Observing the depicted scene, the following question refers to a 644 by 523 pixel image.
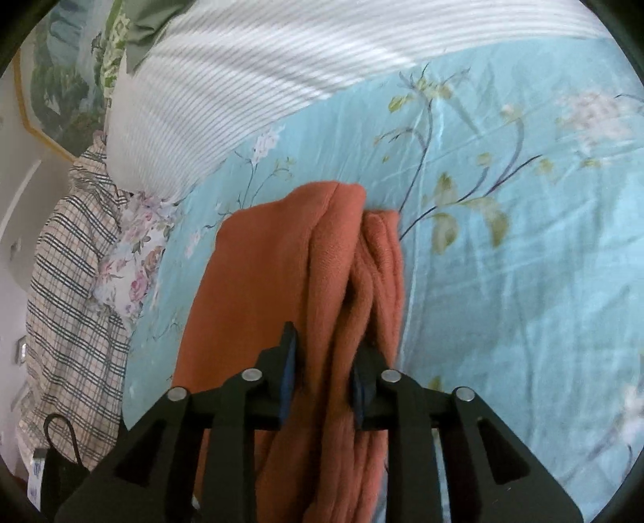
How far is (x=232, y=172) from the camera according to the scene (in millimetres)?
391

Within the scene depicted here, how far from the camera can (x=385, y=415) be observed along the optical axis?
67 millimetres

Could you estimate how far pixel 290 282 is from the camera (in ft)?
0.426

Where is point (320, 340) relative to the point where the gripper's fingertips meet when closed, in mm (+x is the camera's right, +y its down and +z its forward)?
(0, -4, -25)

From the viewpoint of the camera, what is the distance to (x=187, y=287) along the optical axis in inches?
15.29

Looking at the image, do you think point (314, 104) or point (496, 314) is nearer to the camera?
point (496, 314)

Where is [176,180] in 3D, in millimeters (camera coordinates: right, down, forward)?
(-360, -216, 530)

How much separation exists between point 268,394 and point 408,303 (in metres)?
0.088

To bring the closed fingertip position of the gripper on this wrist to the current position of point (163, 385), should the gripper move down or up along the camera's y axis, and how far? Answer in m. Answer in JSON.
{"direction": "down", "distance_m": 0.170}

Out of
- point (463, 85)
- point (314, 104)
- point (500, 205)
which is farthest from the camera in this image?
point (314, 104)

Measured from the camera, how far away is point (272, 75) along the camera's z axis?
0.845 ft

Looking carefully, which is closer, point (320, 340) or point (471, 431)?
point (471, 431)

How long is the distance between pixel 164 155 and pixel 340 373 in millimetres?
575

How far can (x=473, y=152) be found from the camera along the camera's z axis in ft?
0.391

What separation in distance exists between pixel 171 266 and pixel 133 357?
329mm

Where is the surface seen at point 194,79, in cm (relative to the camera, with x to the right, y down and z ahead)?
(-18.9, -28.2, 26.2)

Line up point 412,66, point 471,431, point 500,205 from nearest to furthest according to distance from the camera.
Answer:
point 471,431 < point 500,205 < point 412,66

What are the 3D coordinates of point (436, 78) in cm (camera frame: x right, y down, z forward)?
(10.9, -17.4, 16.2)

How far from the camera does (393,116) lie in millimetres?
185

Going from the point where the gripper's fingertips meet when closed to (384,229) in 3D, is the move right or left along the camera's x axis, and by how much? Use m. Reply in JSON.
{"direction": "right", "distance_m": 0.036}

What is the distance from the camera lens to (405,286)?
0.133 metres

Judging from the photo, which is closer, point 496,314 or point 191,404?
point 191,404

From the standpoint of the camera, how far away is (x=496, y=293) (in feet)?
0.307

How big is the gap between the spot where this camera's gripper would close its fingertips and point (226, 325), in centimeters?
11.0

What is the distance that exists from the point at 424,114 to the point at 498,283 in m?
0.145

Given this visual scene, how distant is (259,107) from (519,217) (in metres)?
0.360

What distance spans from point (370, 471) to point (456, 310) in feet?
0.288
